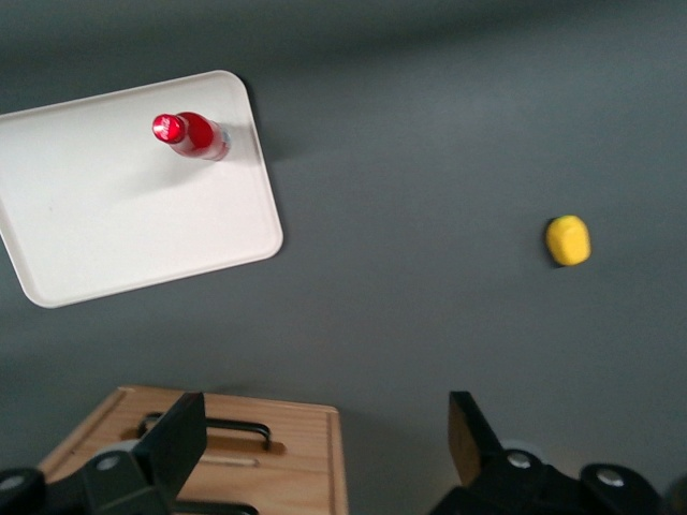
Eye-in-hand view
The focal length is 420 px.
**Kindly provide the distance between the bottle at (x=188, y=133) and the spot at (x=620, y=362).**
About 0.772 m

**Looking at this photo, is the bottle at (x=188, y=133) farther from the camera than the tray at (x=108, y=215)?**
No

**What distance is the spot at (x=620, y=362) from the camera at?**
About 0.718 m

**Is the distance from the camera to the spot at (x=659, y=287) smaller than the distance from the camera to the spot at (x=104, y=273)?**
No

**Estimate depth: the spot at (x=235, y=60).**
About 0.558 m

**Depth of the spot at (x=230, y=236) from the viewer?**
About 0.604 m

